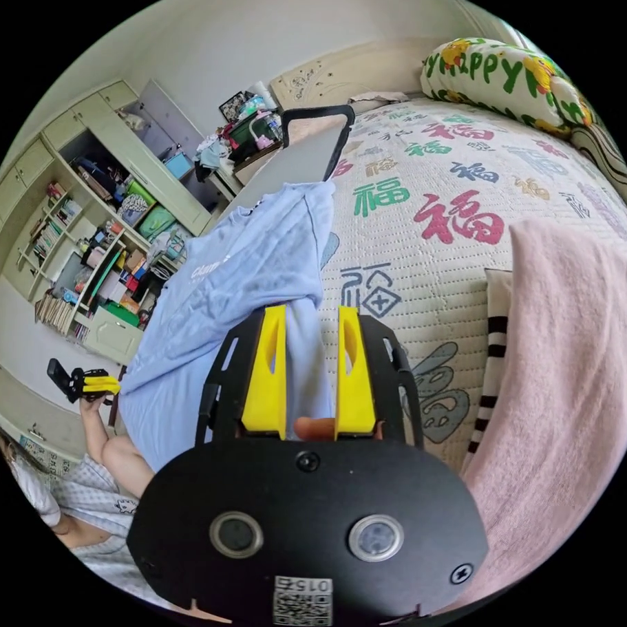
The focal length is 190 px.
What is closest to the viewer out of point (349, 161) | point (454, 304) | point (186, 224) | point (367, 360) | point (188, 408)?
point (367, 360)

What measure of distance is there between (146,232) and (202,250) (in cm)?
199.7

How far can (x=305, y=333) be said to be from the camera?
7.55 inches

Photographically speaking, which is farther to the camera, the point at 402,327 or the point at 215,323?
the point at 215,323

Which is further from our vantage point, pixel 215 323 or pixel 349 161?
pixel 349 161

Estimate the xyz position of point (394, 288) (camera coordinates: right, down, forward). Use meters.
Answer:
(0.085, -0.027, 0.194)

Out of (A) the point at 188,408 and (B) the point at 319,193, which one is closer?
(A) the point at 188,408

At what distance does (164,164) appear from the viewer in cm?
149.6

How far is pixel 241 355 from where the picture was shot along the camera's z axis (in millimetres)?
84

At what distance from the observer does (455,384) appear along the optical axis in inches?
5.01

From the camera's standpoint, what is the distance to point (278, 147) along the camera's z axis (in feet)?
4.070

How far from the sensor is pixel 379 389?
70 millimetres

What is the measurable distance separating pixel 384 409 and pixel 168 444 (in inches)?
12.73

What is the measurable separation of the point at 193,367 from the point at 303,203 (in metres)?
0.328

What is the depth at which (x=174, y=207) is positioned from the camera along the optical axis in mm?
1742

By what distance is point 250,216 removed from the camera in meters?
0.455

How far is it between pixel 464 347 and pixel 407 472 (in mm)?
141

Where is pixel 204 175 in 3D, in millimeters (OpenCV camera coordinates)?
(-1117, -1412, 1522)

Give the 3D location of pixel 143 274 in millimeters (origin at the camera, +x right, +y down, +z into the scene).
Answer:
(-1858, -416, 1623)

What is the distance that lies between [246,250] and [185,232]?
235.0 centimetres

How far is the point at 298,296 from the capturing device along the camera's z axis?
0.693 feet

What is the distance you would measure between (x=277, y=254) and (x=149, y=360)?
392 millimetres

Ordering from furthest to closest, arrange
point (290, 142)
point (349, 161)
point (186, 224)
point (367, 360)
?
point (186, 224)
point (290, 142)
point (349, 161)
point (367, 360)
